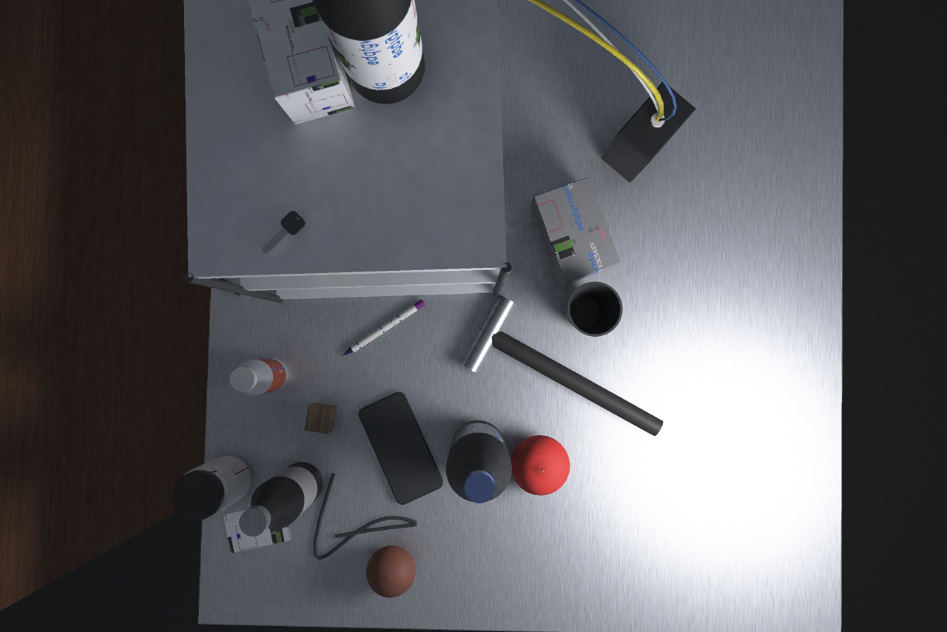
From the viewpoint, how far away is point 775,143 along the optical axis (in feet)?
3.483

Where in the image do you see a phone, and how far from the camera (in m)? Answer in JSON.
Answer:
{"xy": [400, 448], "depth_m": 1.036}

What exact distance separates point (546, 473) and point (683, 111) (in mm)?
492

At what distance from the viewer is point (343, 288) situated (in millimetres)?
1036

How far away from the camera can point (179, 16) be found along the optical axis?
5.569ft

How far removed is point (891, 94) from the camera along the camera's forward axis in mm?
1956

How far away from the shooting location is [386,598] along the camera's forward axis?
103.6 cm

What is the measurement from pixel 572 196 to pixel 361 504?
512mm

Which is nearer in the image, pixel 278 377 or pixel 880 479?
pixel 278 377

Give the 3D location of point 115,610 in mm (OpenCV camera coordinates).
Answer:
(-913, 749, 1903)

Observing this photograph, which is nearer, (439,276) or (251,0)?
(251,0)

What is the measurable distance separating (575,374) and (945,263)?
56.36 inches

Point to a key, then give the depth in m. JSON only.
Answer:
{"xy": [286, 229], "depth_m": 0.714}

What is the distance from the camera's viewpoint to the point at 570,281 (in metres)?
0.990

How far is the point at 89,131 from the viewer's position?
1316mm

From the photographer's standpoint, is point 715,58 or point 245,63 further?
point 715,58

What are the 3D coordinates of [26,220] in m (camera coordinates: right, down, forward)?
(-0.681, -0.145, 1.138)

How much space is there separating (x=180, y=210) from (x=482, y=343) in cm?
102.5

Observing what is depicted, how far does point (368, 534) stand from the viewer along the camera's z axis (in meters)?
1.040
